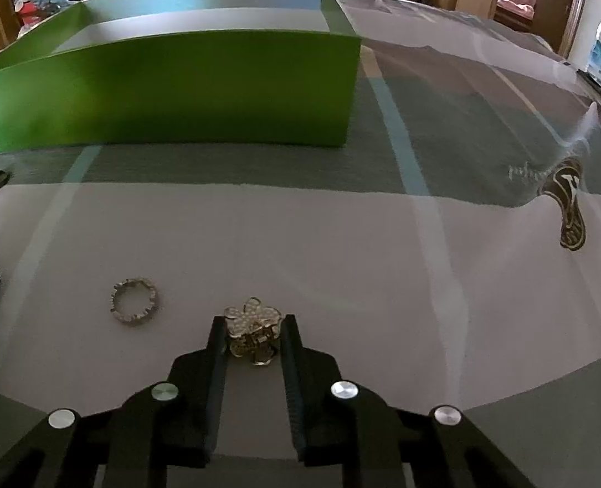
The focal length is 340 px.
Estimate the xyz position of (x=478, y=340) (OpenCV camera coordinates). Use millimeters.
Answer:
(82, 43, 136)

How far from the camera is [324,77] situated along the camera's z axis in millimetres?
168

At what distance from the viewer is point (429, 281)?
0.504 ft

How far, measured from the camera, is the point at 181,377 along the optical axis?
0.268 feet

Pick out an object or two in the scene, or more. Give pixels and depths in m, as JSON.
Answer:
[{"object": "box", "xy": [171, 97], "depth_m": 0.172}, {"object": "gold flower brooch", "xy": [252, 323], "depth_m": 0.119}]

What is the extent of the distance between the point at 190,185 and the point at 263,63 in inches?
3.06

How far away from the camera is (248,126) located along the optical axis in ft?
0.634

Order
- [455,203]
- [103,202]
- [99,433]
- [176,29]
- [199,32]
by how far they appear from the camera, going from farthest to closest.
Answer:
[176,29] > [455,203] > [103,202] > [199,32] > [99,433]

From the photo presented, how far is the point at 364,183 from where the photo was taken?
19.1cm

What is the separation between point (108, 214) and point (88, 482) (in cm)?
14.3

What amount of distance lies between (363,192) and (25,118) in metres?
0.231

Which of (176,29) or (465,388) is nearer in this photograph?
(465,388)

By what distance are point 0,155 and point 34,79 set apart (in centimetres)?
9.5

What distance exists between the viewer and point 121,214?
0.532 ft

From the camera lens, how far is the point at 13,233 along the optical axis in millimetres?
146

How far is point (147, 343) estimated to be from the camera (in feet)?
0.401

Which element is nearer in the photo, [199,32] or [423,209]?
[199,32]

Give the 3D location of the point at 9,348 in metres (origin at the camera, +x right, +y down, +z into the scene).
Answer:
(-0.130, 0.050, 0.107)
